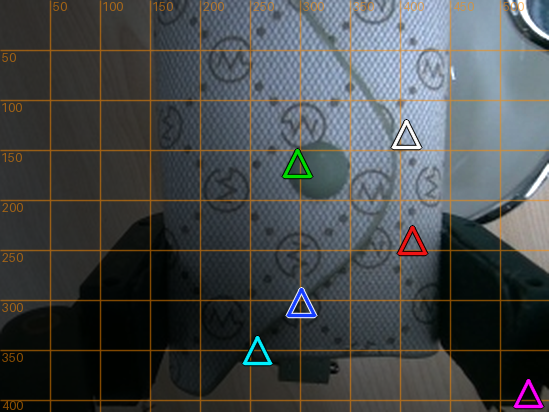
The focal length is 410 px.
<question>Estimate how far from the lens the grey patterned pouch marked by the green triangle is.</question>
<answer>about 78 mm</answer>
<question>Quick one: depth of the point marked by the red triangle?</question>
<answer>about 83 mm</answer>
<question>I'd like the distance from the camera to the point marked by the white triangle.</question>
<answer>about 81 mm</answer>
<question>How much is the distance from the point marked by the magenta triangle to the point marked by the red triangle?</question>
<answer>about 33 mm</answer>
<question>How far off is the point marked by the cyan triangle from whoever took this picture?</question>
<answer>about 84 mm</answer>
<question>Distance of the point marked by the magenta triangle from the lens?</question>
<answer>about 71 mm</answer>
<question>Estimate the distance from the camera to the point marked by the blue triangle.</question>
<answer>about 82 mm</answer>
